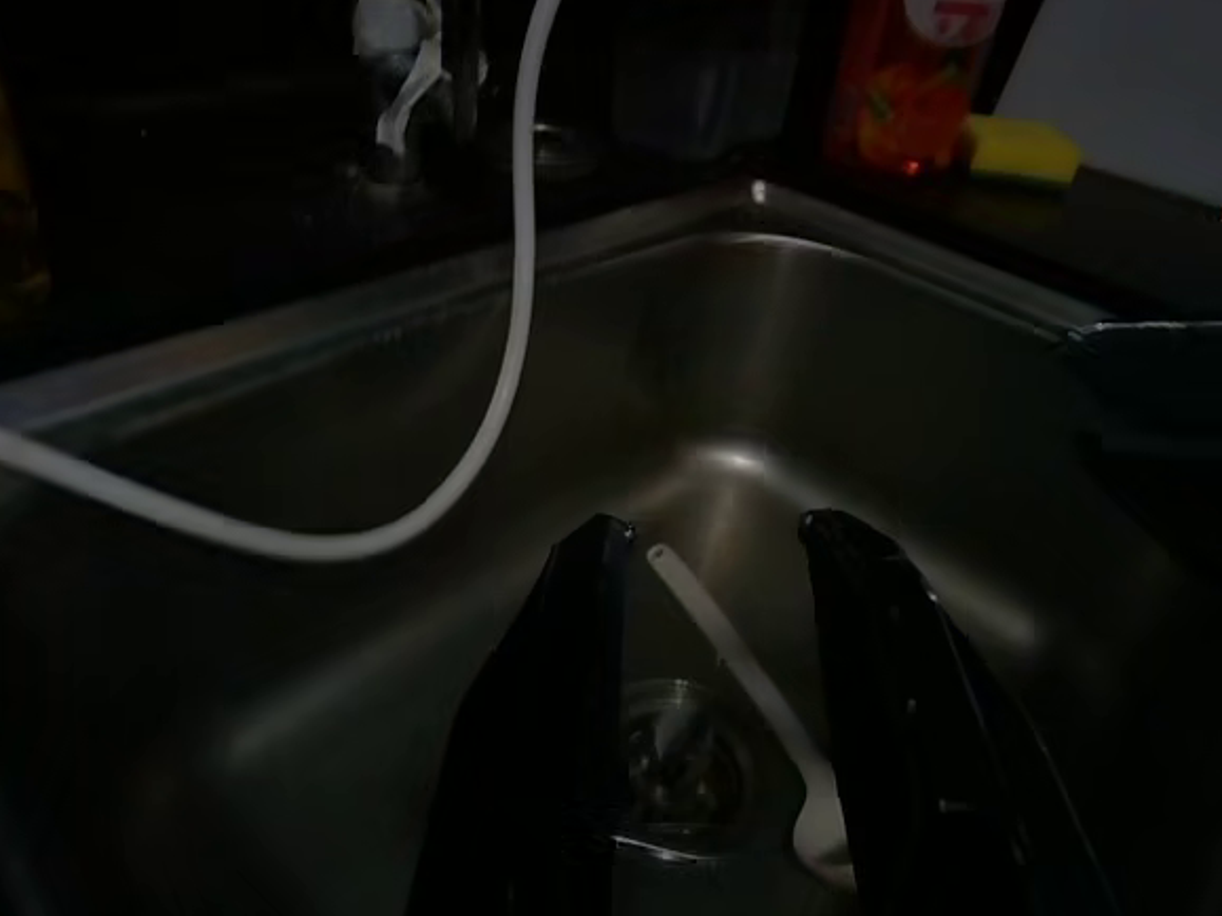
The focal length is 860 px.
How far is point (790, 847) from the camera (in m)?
0.420
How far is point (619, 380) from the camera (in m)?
0.532
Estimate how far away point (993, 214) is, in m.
0.549
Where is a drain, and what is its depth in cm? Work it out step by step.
Location: (686, 758)
Opposite edges: (685, 860), (691, 683)
Apparent size = √((691 − 685)² + (860 − 683)²) = 177 px
Actual size ≈ 9.3 cm
Depth = focal length × actual size ÷ apparent size = 860 × 9.3 ÷ 177 = 45.2 cm
